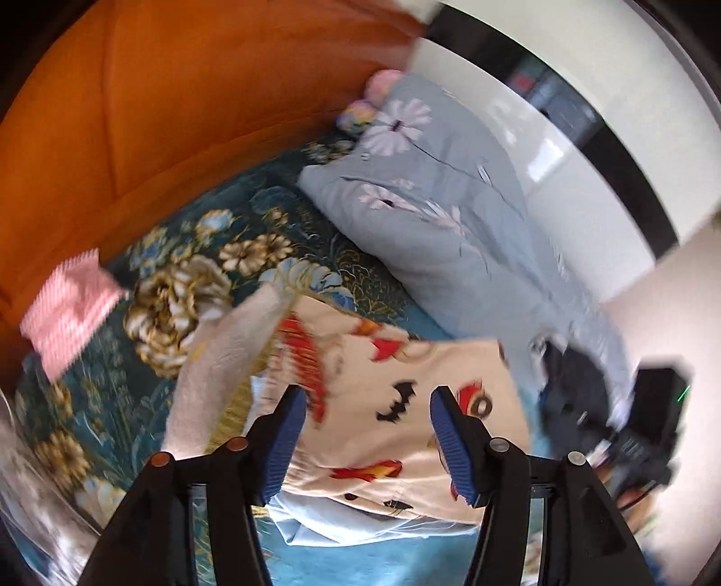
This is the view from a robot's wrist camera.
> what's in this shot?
A wrist or gripper camera view of two black and blue gripper fingers in front of a small pile of folded fabric with a cream printed piece on top, lying on a dark floral cover beside grey floral bedding.
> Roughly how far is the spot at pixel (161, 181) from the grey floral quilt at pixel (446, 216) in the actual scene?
70.1 centimeters
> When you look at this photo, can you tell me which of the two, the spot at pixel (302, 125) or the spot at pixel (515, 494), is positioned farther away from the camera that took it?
the spot at pixel (302, 125)
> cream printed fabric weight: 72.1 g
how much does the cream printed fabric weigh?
It weighs 72.1 g.
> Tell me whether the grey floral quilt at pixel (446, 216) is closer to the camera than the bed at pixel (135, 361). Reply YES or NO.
NO
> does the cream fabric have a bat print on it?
Yes, there's a black bat printed on it.
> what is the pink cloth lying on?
It's lying on the dark teal floral cover, next to the orange-brown surface.
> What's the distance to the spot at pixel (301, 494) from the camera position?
15.0 centimeters
